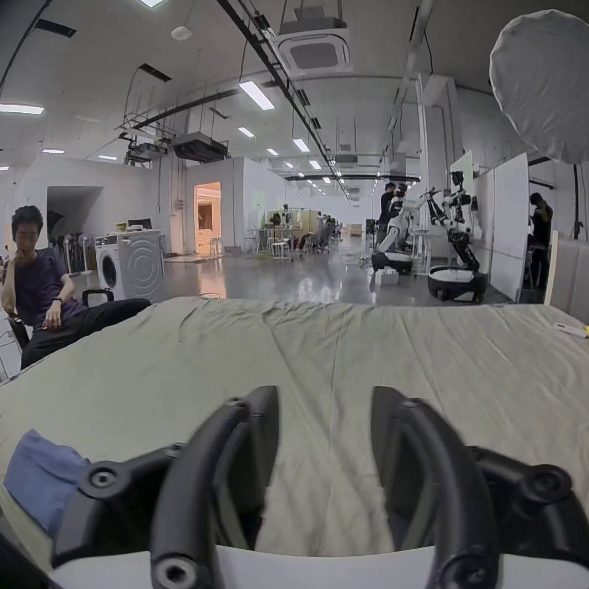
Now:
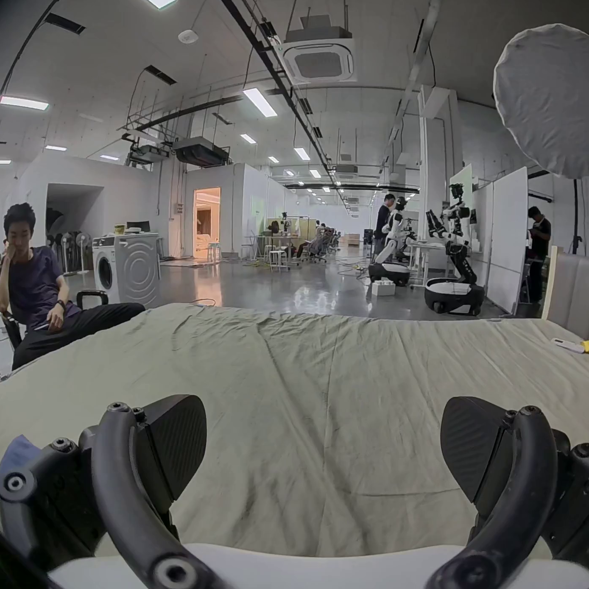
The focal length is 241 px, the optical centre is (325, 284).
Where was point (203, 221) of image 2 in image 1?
[204, 216]
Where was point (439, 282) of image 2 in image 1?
[441, 270]
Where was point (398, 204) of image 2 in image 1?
[399, 192]
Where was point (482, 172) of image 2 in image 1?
[483, 159]
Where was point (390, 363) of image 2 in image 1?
[393, 348]
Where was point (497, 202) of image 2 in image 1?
[498, 189]
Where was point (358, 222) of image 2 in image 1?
[360, 212]
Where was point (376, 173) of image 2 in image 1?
[376, 162]
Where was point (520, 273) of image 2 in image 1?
[523, 260]
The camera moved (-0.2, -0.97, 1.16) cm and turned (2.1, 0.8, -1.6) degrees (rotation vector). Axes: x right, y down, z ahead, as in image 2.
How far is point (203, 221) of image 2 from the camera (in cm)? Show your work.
Same point in image 1: (204, 216)
Lens distortion: too large to triangulate
Depth by eye ≈ 691.9 cm
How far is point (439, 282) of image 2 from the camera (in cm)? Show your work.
Same point in image 1: (441, 270)
Lens distortion: too large to triangulate
Depth by eye ≈ 269.6 cm
